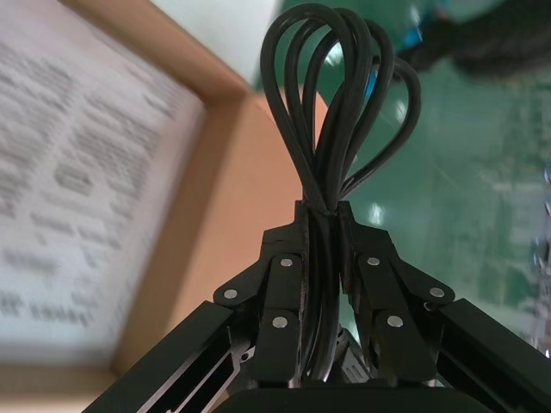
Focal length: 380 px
nearer the camera, the spot at pixel 279,157 or the spot at pixel 104,37: The spot at pixel 104,37.
nearer the camera, the spot at pixel 34,264 or the spot at pixel 120,331: The spot at pixel 34,264.
depth at the spot at pixel 119,40: 240 mm.
Euclidean distance the spot at pixel 34,264 to the spot at pixel 119,40: 143 mm.
camera depth of the spot at pixel 103,27: 233 mm.
the spot at pixel 146,274 camera range: 266 mm.
